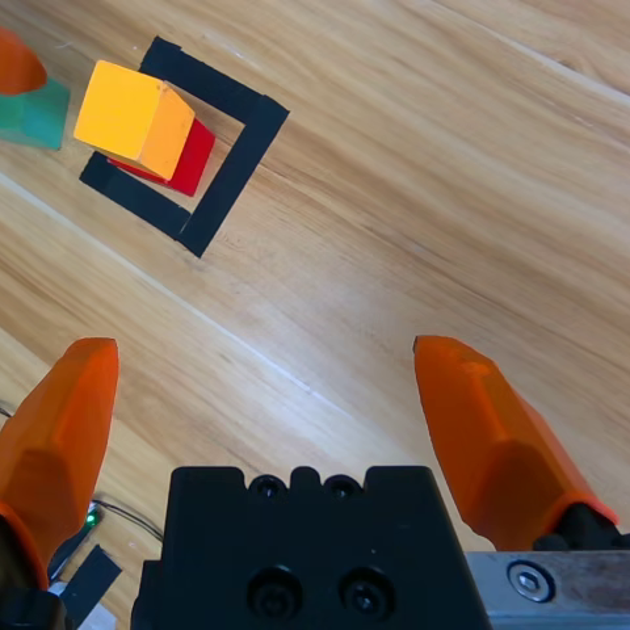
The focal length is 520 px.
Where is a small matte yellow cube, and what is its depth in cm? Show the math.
Location: (134, 117)
Endpoints: (84, 98), (185, 138)
Size in pixels = sqrt((185 - 84)**2 + (138 - 98)**2) = 109 px
Physical size ~ 5.2 cm
Depth = focal length * physical size / size in pixels = 520 * 5.2 / 109 = 24.8 cm
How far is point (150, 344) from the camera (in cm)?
33.1
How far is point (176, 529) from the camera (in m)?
0.073
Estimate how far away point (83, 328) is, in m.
0.344
